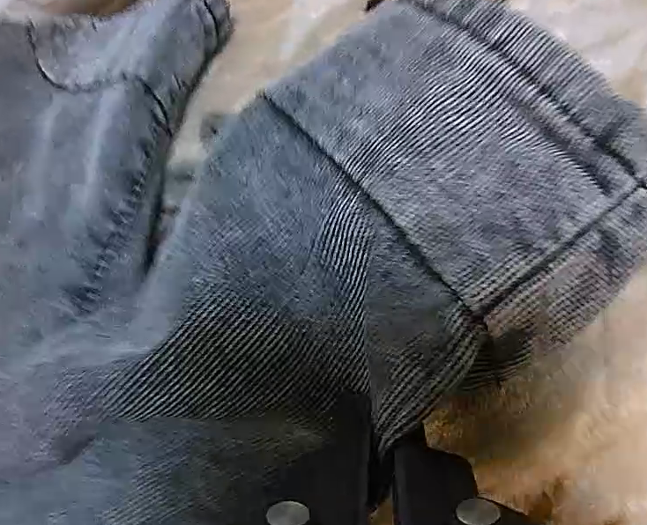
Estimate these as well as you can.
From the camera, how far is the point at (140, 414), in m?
around 0.12 m
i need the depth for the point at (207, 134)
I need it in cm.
around 21 cm
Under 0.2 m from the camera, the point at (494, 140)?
yes
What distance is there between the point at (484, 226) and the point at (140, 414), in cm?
around 9 cm
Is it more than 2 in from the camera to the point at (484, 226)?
yes
